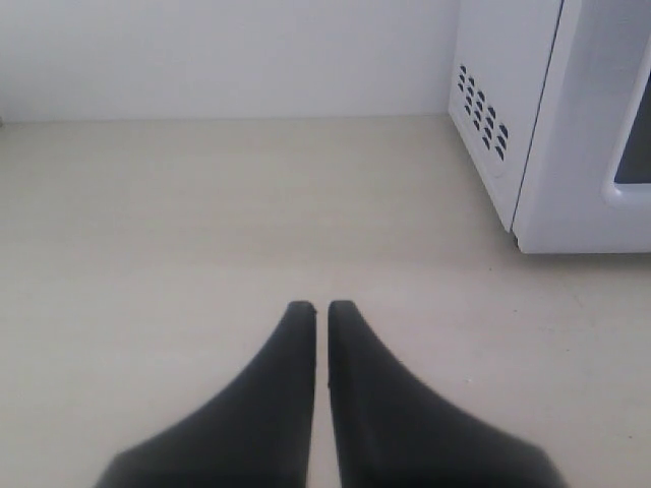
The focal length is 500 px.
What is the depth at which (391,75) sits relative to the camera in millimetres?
639

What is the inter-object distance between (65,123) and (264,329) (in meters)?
0.486

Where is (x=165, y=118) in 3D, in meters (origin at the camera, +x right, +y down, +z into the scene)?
(-0.217, -0.141, 0.690)

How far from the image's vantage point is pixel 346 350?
3.49 inches

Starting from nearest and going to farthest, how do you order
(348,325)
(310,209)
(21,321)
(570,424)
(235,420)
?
1. (235,420)
2. (348,325)
3. (570,424)
4. (21,321)
5. (310,209)

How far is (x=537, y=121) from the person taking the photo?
0.343m

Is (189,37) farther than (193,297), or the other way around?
(189,37)

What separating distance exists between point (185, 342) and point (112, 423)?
6.9 centimetres

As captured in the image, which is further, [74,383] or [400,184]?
[400,184]

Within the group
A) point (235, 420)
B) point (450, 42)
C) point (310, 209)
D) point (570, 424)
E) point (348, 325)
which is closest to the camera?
point (235, 420)

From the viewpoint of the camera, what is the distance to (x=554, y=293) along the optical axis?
1.259ft

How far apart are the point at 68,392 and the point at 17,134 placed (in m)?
0.462

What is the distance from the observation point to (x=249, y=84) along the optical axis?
65.7 centimetres

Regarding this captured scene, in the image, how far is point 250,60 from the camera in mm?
637

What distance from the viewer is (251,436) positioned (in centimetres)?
6.1

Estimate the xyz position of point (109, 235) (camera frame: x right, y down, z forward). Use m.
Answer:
(-0.197, 0.013, 0.465)

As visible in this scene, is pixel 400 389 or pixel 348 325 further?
pixel 348 325

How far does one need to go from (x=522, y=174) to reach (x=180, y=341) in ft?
0.910

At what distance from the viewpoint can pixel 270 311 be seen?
0.378 meters

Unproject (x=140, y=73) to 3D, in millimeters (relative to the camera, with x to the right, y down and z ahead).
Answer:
(-237, -192, 657)

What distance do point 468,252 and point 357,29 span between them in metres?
0.323

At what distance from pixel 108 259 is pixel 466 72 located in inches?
16.21

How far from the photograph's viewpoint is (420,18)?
596 millimetres
